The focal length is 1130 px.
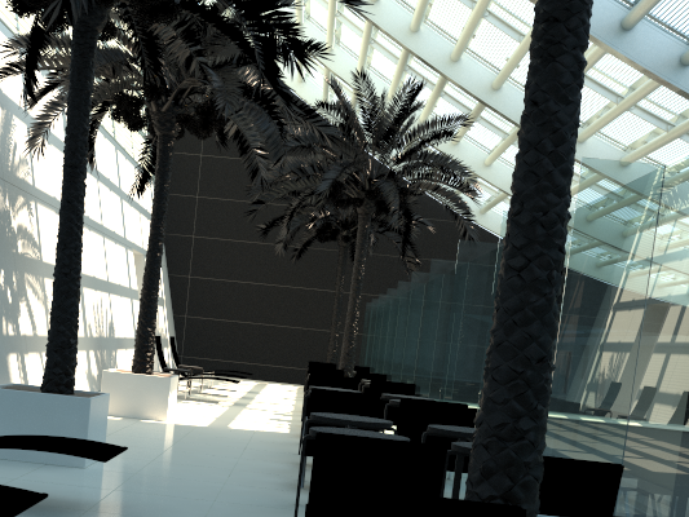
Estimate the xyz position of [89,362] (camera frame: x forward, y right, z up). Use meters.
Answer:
(20.71, -4.73, -1.89)

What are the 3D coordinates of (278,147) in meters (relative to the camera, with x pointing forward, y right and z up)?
(15.98, -0.92, 1.48)

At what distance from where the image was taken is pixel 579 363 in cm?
727

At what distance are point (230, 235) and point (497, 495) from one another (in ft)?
101

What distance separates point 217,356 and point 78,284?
24.6 m

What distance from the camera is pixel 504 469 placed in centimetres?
483

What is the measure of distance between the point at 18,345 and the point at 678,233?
11.0 metres

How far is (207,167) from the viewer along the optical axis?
35.5m

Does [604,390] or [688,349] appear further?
[604,390]

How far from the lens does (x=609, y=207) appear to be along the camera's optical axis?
7348mm

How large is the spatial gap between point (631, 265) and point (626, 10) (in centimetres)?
1045

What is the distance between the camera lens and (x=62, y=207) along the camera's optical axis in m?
10.7

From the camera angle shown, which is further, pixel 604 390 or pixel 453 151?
pixel 453 151

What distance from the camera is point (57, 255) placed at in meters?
10.7

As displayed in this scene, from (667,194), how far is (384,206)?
1634 cm

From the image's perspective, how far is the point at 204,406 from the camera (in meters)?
20.2

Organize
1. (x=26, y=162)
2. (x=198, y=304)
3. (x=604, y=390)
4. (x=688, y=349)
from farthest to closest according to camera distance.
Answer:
1. (x=198, y=304)
2. (x=26, y=162)
3. (x=604, y=390)
4. (x=688, y=349)

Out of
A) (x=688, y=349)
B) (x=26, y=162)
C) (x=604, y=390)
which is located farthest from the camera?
(x=26, y=162)

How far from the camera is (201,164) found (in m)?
35.5

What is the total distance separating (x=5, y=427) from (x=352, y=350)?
14254mm

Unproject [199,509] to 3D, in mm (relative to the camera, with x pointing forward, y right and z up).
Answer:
(8330, -1087, -1884)

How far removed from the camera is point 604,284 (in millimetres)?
7311

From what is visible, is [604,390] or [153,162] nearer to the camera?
[604,390]
